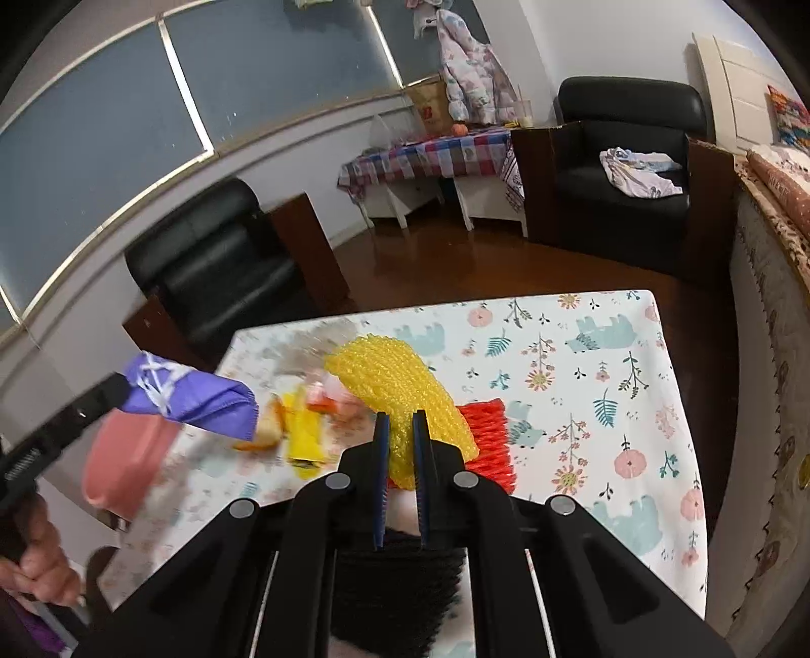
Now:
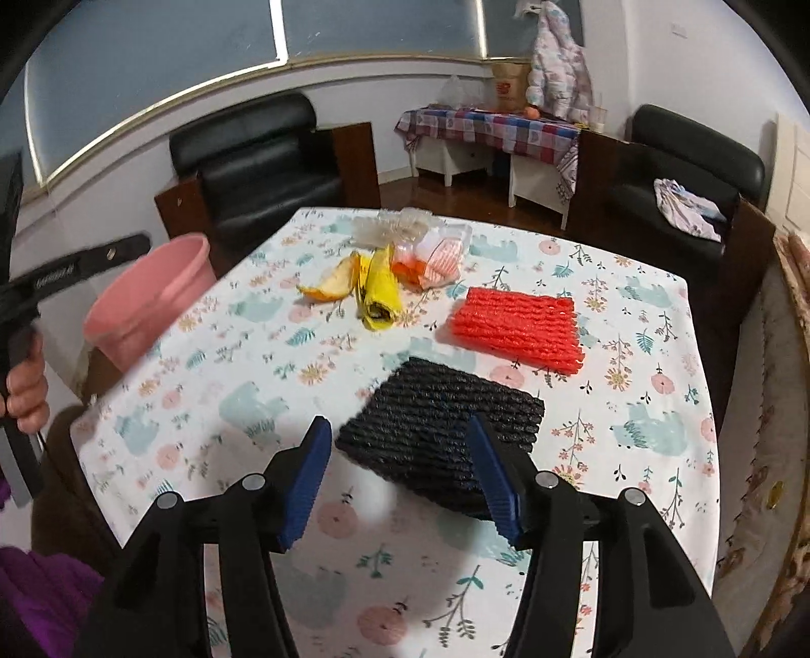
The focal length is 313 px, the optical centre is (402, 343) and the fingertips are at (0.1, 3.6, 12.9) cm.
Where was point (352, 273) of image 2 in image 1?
[279, 417]
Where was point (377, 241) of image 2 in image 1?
[302, 366]
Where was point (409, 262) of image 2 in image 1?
[322, 402]
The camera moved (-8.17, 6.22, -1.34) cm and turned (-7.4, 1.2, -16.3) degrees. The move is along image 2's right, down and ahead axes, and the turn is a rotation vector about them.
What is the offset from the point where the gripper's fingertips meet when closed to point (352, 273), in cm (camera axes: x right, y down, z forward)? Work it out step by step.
In image 1: (279, 417)
Lens distortion: too large to triangulate
Depth ≈ 28.0 cm
Right of the camera ≈ -4.6 cm
Down from the camera ≈ -6.5 cm
From the fingertips = (right, down, depth) - fingertips = (-4.6, -6.5, 28.0) - (0.1, 3.6, 12.9) = (-4.7, -10.1, 15.1) cm
Between the fingers? no
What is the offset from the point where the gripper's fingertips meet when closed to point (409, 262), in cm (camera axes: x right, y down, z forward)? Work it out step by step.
In image 1: (322, 402)
Lens distortion: small
With the camera's turn undone = (322, 402) rotated by (7.4, -1.2, 16.3) degrees = (308, 336)
Shift in x = 308 - 409 = -101 px
Pixels from centre = 308 - 402 = -94 px
Depth = (focal length * move right - pixels from centre * move ahead) / shift = (313 * (-8.17) - (-94) * (-1.34)) / (-101) = (-2557.21 - 125.96) / (-101) = -2683.17 / (-101) = 26.6 cm
Right of the camera = (x - centre x) * depth / focal length = (409 - 402) * 26.6 / 313 = 0.6 cm
Down from the camera = (y - centre y) * depth / focal length = (262 - 343) * 26.6 / 313 = -6.9 cm
From the fingertips = (right, down, depth) - fingertips = (0.6, -6.9, 26.6) - (0.1, 3.6, 12.9) = (0.5, -10.5, 13.7) cm
Between the fingers? no
